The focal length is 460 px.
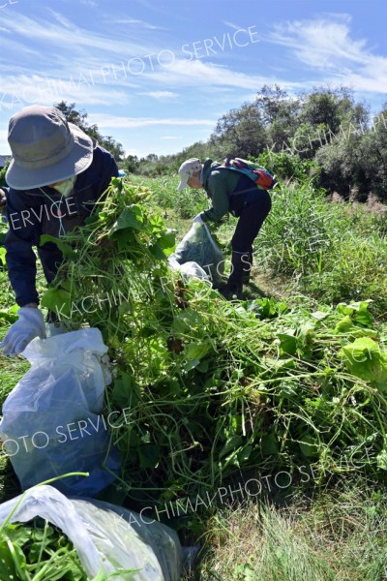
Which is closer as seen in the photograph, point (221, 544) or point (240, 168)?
point (221, 544)

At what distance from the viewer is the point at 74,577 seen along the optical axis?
1104mm

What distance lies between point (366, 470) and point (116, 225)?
131 cm

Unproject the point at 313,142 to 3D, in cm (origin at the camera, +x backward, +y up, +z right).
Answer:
(-969, 308, 251)

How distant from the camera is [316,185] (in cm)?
811

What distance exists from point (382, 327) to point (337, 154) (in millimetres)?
6520

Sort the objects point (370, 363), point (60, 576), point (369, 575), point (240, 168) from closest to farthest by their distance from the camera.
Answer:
1. point (60, 576)
2. point (369, 575)
3. point (370, 363)
4. point (240, 168)

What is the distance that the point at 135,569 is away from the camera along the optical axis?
3.72 ft

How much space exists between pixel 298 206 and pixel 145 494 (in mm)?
3756

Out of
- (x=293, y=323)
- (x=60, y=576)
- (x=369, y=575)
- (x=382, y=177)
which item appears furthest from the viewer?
(x=382, y=177)

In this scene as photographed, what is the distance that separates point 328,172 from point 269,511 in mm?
7820

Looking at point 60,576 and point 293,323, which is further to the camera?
point 293,323

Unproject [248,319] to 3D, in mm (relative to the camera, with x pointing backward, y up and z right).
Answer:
(-2195, -135, 258)

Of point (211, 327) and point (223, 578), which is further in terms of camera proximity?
point (211, 327)

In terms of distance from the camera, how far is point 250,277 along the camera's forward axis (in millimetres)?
4449

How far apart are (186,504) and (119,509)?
1.00 feet

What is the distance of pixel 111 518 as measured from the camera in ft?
4.56

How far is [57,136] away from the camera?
169cm

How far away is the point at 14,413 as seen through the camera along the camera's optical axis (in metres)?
1.67

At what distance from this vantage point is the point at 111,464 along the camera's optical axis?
5.86 ft

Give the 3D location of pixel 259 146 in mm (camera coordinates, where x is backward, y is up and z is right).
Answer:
(-11695, 3617, 1669)

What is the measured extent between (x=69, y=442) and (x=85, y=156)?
42.8 inches

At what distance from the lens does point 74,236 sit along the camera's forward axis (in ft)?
5.57
